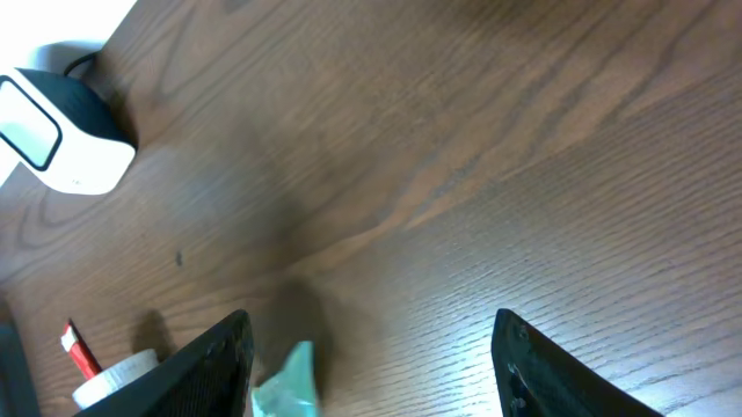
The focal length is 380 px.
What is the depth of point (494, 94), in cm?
24.5
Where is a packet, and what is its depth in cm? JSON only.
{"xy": [290, 388], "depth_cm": 32.6}
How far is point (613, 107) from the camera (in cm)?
21.6
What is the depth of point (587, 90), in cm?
22.1
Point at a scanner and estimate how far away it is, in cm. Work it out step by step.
Pixel: (64, 133)
Edges: (23, 163), (94, 92)
Apparent span = √((94 − 23)² + (163 − 92)²) = 100 px
Actual span ≈ 10.4 cm
Distance = focal length × actual span ÷ apparent span = 380 × 10.4 ÷ 100 = 39.5 cm
